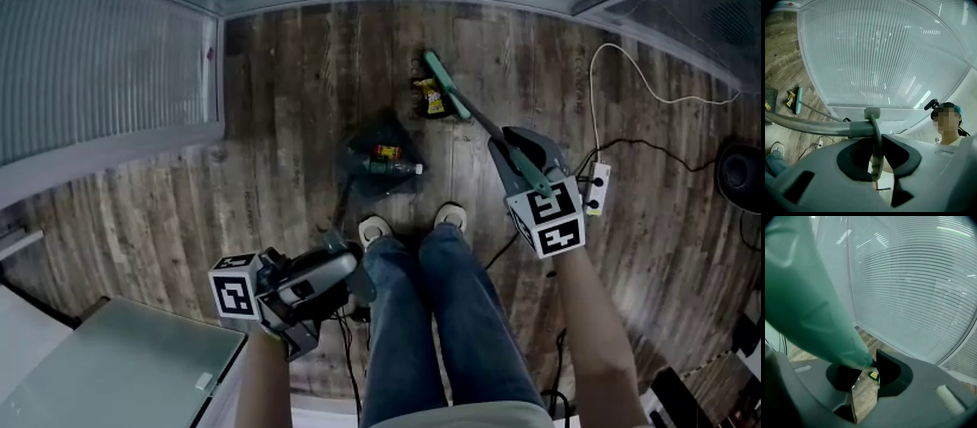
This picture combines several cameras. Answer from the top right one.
Which one is more in the foreground, the surface at (910,131) or the surface at (893,112)? -> Looks like the surface at (893,112).
How much extra distance from the camera does the surface at (911,136) have compared with the surface at (899,128)? -> Approximately 134 cm.
Kindly provide the distance between the surface at (889,116) and the surface at (910,131). -> Straight line: 288 cm.
Estimate how far from the lens the surface at (889,116) is. -> It's about 130 cm away.
depth from camera for the surface at (858,117) -> Depth: 129 cm.
How distant is the surface at (893,112) from the surface at (862,98)? -> roughly 68 cm
Using depth, how far is the surface at (899,128) from the surface at (911,136)? -> About 243 cm apart.
In this picture, how far from the camera is the surface at (862,98)? -> Somewhere near 87 cm.
